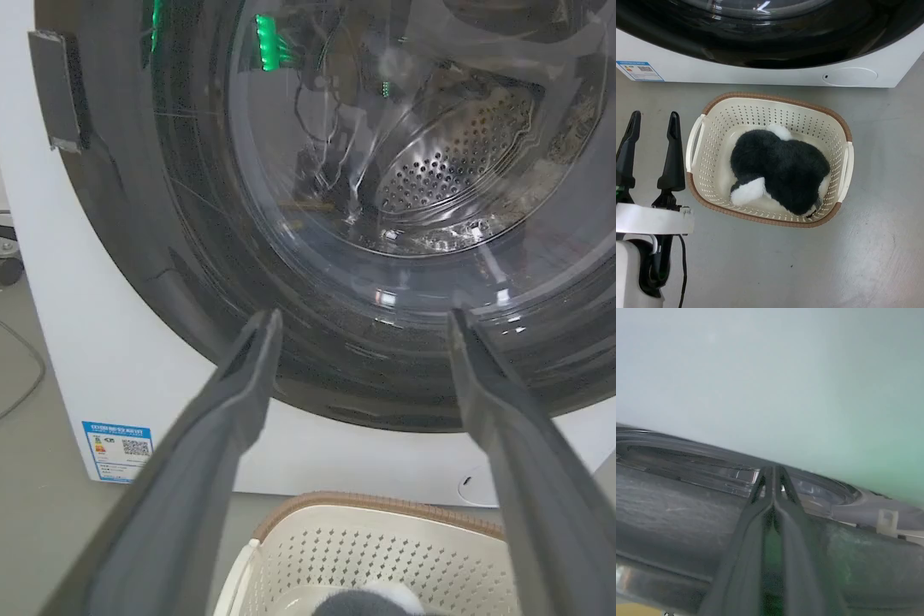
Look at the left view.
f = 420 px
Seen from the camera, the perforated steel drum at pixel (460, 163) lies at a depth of 12.7 inches.
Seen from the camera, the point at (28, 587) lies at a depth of 18.2 inches.
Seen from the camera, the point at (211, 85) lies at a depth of 10.3 inches.
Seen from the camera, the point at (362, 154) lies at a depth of 12.7 inches.
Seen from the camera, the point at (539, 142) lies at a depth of 11.9 inches.
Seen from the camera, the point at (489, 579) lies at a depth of 15.5 inches.
